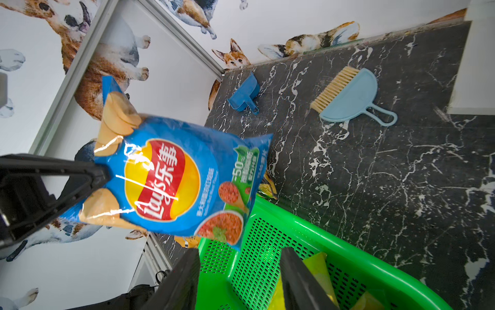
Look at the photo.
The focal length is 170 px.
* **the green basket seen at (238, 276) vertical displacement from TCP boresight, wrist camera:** Down: 33 centimetres.
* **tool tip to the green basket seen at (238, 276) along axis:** 19 centimetres.
